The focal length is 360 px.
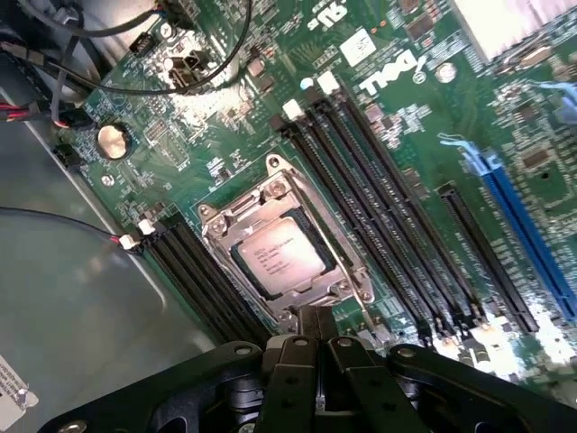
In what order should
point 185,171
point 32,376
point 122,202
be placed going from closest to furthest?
point 32,376 < point 185,171 < point 122,202

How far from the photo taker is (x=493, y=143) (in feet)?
0.542

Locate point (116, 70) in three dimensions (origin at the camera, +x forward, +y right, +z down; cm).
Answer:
(20.4, -9.9, -8.7)

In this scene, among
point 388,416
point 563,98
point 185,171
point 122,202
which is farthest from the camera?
point 122,202

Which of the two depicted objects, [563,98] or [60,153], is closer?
[563,98]

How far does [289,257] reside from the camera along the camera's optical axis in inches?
8.11

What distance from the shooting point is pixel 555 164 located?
0.530 feet

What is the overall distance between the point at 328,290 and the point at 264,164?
3.22 inches

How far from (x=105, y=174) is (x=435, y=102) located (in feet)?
0.660

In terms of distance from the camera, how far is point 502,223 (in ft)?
0.578

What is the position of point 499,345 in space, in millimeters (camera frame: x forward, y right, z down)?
(198, 119, 70)

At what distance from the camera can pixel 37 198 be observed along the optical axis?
206mm

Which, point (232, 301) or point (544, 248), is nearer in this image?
point (544, 248)

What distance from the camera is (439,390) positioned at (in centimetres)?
9.2

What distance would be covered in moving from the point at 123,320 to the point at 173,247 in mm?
53

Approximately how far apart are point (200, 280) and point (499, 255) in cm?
17.8

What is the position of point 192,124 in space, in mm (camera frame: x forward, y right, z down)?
(202, -55, -55)

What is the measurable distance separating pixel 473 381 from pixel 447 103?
0.125 m

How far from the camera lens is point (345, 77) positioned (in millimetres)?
172

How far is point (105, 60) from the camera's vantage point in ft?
0.727

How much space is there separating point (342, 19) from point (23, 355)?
0.709 feet

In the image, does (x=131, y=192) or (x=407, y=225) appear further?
(x=131, y=192)

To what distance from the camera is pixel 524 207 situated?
6.40 inches
